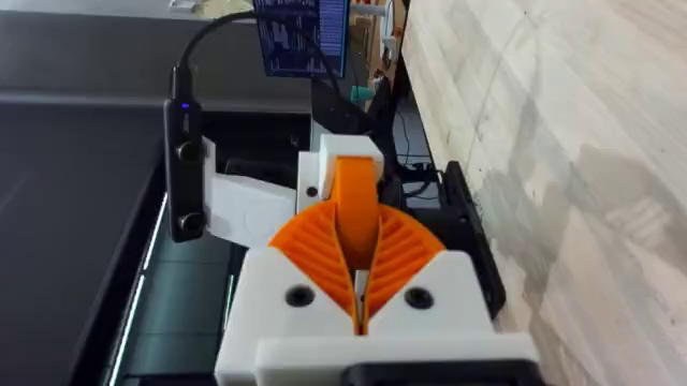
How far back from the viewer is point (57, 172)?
240.1 centimetres

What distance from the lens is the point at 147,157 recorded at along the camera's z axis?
2.589m

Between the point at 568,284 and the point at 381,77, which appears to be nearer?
the point at 568,284

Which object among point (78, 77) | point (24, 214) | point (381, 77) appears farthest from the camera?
point (78, 77)

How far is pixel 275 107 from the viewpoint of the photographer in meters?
2.979

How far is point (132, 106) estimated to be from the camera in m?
2.850

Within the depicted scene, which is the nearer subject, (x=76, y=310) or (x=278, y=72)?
(x=278, y=72)

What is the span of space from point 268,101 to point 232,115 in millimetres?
293

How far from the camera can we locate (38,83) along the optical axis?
2.701 metres

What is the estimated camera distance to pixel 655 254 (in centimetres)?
21.0

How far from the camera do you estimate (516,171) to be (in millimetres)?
361

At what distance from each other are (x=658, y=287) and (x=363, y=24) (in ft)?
5.362

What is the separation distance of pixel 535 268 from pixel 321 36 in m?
1.071

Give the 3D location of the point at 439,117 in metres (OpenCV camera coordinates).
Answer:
(0.140, -0.107, 0.599)

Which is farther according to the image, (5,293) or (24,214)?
(24,214)

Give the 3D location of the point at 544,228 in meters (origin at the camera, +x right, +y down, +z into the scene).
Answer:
(0.157, 0.033, 0.313)

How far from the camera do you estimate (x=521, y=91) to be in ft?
1.168

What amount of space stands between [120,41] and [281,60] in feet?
6.111

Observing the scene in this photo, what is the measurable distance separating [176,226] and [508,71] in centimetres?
33.8

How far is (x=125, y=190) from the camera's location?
240.0 cm

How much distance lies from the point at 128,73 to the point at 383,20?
2.189m

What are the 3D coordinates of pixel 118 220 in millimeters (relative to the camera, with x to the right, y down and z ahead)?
(-1327, 192, 2268)

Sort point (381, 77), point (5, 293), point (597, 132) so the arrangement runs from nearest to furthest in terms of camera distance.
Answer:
point (597, 132) < point (381, 77) < point (5, 293)
